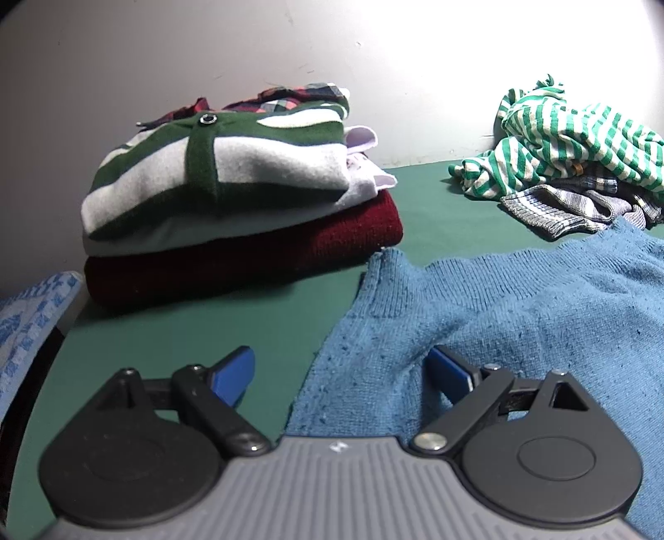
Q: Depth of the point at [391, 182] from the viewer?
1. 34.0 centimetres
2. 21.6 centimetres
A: 2
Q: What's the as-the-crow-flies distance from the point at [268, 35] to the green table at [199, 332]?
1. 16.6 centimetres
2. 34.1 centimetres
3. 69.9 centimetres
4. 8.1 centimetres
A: 2
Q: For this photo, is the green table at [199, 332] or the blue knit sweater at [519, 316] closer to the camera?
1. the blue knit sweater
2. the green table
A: 1
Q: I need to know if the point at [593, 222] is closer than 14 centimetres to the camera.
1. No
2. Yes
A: 1
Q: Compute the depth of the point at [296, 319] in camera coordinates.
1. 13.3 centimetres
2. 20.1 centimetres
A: 2
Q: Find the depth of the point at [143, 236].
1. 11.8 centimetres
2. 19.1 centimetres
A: 2
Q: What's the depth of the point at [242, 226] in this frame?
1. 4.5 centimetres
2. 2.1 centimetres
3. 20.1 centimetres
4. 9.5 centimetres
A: 3
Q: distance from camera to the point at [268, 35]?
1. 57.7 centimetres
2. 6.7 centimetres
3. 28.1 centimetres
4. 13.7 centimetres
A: 3
